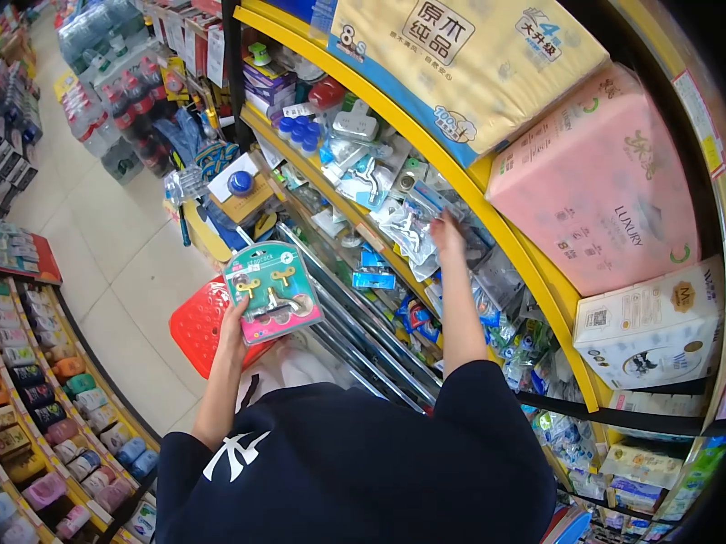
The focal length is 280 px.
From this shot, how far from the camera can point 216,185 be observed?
0.79m

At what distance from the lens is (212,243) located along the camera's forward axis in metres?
0.94

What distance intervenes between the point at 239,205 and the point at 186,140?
456mm

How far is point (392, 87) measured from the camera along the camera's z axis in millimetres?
324

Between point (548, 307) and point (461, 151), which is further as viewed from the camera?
point (548, 307)

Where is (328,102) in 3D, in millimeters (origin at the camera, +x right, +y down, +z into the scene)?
(-73, -416, 588)

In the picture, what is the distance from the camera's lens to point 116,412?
2.551 ft

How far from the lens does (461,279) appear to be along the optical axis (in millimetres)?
467

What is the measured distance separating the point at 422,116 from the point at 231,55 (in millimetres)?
479

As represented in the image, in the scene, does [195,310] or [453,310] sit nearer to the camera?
[453,310]

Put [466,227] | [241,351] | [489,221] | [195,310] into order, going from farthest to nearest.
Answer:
1. [195,310]
2. [466,227]
3. [241,351]
4. [489,221]

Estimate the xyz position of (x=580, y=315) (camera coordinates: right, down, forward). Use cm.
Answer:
(38.9, 7.1, 37.5)

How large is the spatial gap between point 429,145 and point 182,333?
0.87 metres

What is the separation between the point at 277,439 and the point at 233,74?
734mm

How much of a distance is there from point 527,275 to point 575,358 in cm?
21.8

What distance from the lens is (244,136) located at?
2.631 ft

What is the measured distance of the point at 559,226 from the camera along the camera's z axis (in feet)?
1.00

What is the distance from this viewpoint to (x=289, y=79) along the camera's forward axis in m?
0.55

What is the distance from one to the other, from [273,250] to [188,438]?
0.35 metres

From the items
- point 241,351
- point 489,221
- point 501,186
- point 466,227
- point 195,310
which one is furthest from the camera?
point 195,310

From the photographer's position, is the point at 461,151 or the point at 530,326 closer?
the point at 461,151

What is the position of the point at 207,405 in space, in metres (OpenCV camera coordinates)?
(-0.231, 0.205, 0.339)

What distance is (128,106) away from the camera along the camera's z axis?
26.88 inches
